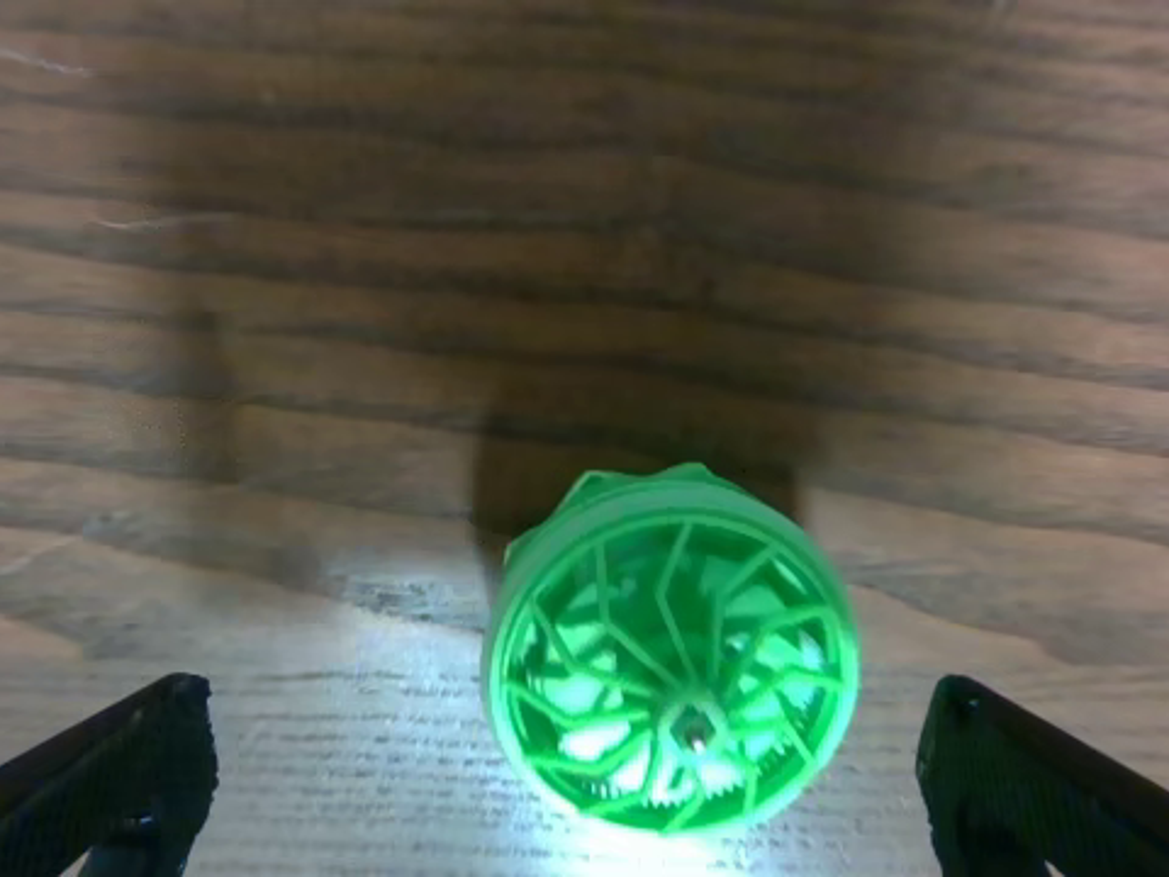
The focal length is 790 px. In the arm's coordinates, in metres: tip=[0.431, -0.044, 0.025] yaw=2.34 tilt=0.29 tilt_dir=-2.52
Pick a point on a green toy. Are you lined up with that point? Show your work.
Green toy: pixel (673, 661)
Where the gripper would land: (546, 689)
Offset right in the image ≈ 0.015 m
Offset up in the image ≈ 0.006 m
Image right, in the arm's axes = (cos(yaw), sin(yaw)) = (cos(2.34), sin(2.34)) = (-0.696, 0.718)
Image up, in the arm's axes = (-sin(yaw), cos(yaw)) = (-0.718, -0.696)
Move = offset right × image right + offset up × image up = 0.015 × (-0.696, 0.718) + 0.006 × (-0.718, -0.696) = (-0.015, 0.007) m
Goal = tip + move = (0.431, -0.044) + (-0.015, 0.007) = (0.416, -0.037) m
Distance to move = √((-0.015)² + 0.007²) = 0.017 m
Lined up (within 0.02 m)? 0.017 < 0.02, so yes
